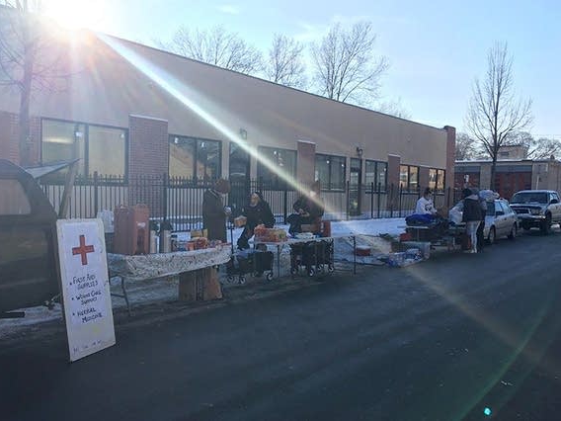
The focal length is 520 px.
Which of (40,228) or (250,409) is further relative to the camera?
(40,228)

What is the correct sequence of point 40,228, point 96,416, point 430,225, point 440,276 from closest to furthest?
point 96,416, point 40,228, point 440,276, point 430,225

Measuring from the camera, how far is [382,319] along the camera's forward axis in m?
7.14

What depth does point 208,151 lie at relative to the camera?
19752 mm

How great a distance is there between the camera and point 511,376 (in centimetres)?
494

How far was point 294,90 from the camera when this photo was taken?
23.5m

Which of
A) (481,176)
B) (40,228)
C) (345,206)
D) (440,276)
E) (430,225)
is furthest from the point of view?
(481,176)

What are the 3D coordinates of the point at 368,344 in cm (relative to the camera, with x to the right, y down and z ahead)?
(100, 152, 595)

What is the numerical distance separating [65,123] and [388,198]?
1837 cm

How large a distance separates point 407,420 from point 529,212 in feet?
69.7

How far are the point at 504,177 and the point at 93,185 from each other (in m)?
43.6

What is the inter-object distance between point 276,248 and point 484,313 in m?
6.29

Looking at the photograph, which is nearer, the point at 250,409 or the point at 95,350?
the point at 250,409

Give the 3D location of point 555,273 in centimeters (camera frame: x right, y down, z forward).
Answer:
(596, 136, 1144)

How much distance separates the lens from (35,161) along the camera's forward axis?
1435 centimetres

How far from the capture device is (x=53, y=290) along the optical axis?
541cm

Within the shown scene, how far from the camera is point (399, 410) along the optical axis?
4.12 m

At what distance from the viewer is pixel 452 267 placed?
1234 cm

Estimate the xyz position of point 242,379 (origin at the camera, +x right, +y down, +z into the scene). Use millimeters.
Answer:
(-347, 1547, 4785)

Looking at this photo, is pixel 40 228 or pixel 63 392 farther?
pixel 40 228

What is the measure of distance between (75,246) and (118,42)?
12.6 m

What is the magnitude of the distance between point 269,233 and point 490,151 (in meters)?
25.2

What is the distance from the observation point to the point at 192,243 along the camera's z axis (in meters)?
7.79
